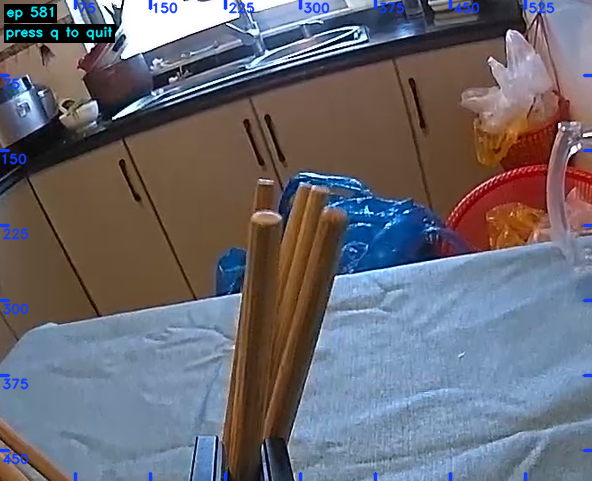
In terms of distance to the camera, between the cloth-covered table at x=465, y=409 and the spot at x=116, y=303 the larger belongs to the spot at x=116, y=303.
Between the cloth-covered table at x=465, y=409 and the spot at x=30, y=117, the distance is 1.58 m.
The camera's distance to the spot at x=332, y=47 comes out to 1.34 m.
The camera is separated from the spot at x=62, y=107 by 1.86 m.
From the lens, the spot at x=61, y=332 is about 0.56 m away.
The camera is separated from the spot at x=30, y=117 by 1.51 m.
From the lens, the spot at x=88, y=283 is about 1.65 m away.
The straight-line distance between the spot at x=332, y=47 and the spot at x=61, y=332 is 1.04 m.
